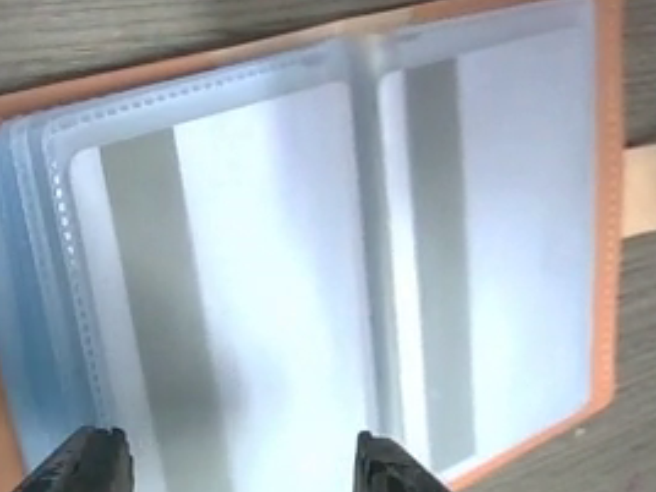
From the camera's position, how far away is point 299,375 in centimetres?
17.7

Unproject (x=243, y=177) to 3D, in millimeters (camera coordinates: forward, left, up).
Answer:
(162, 14, 11)

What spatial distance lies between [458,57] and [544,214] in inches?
1.68

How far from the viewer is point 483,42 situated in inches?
7.39

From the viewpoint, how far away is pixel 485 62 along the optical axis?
0.619 feet

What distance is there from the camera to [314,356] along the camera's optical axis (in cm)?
17.8

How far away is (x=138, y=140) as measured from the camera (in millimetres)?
150

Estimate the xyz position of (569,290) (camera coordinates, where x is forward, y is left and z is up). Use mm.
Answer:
(219, -54, -10)

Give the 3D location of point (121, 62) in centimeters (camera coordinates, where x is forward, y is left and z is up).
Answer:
(15.3, 3.3, 2.9)

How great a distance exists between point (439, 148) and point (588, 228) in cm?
5.2

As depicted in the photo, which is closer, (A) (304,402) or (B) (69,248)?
(B) (69,248)

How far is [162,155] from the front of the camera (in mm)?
153

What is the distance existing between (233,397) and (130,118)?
0.053 metres

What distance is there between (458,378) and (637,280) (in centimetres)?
6.9

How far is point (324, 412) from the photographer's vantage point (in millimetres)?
183

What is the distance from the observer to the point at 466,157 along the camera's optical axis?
0.190 m

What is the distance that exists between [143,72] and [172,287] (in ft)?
0.114

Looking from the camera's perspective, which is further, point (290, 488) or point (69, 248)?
point (290, 488)

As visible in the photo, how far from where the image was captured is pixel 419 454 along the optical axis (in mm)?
199

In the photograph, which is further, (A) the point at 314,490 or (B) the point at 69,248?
(A) the point at 314,490
